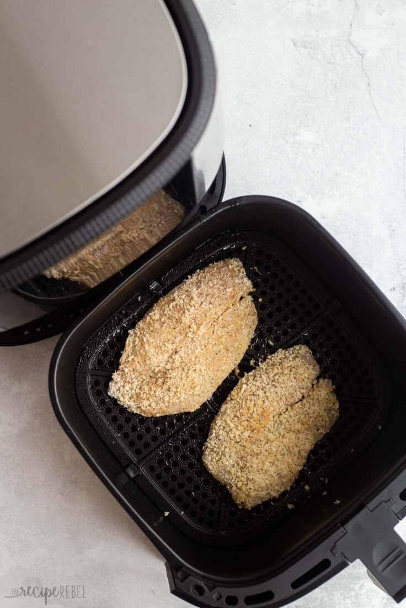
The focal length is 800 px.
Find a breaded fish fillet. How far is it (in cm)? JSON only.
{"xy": [187, 342], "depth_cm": 64.5}
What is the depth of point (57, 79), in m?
0.47
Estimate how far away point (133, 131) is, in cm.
47.3
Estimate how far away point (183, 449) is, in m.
0.66
